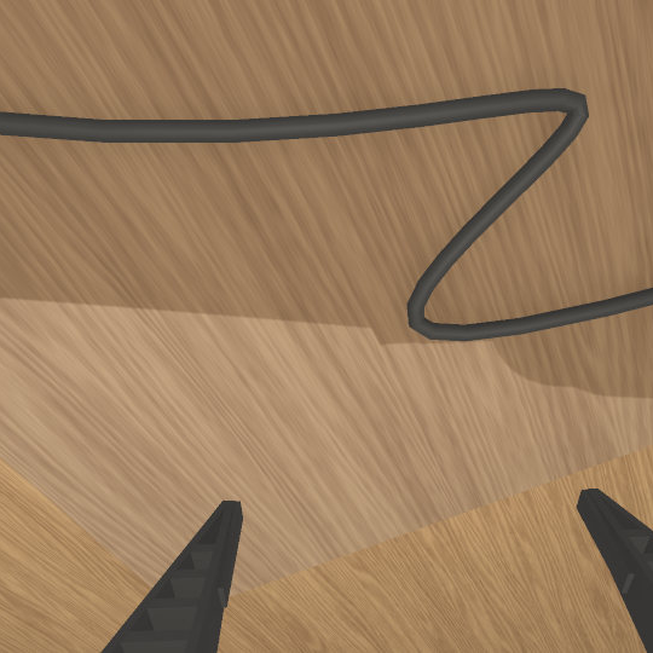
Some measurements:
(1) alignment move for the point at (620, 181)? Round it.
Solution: right: 8 cm and up: 5 cm
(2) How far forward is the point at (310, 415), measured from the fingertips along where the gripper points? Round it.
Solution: 9 cm
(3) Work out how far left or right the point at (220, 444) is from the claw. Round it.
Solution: left: 7 cm
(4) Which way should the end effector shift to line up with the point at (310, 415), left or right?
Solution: left
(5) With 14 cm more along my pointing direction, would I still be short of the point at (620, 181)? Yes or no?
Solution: no
